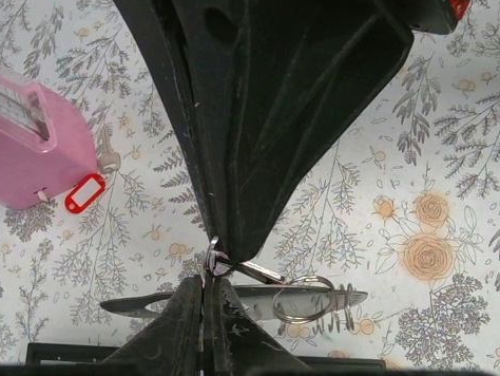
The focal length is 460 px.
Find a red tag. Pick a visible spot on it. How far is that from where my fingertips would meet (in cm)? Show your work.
Where the fingertips would meet: at (209, 288), depth ≈ 14.9 cm
Red tag: at (88, 189), depth ≈ 46.3 cm
Ahead = object depth − fingertip depth = 46.3 − 14.9 = 31.4 cm
Right of the fingertips ≈ -12.9 cm
Down from the fingertips ≈ -6.1 cm
Straight-line distance = √(ahead² + right² + down²) = √(31.4² + (-12.9)² + (-6.1)²) = 34.5 cm
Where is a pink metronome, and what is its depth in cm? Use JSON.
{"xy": [7, 130], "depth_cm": 38.1}
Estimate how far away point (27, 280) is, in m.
0.46
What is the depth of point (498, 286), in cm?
36.4
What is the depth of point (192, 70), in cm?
10.0
